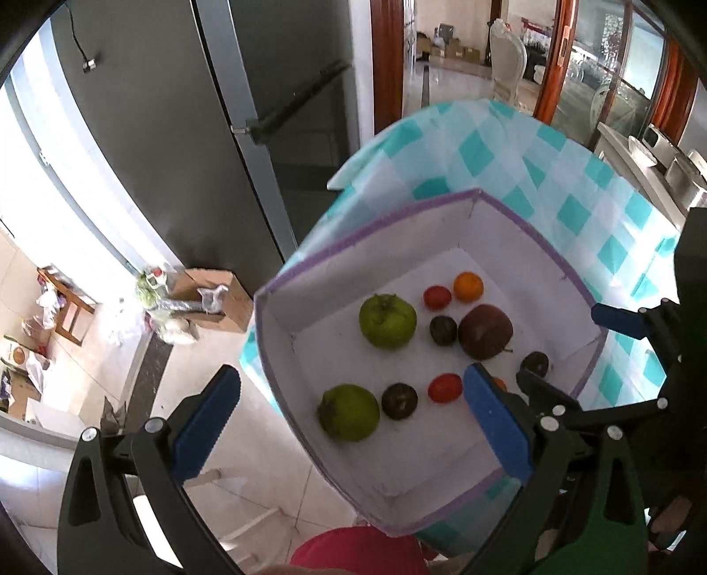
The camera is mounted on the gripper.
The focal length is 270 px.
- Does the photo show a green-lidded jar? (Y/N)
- N
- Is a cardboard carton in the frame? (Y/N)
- Y
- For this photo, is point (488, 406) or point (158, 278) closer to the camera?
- point (488, 406)
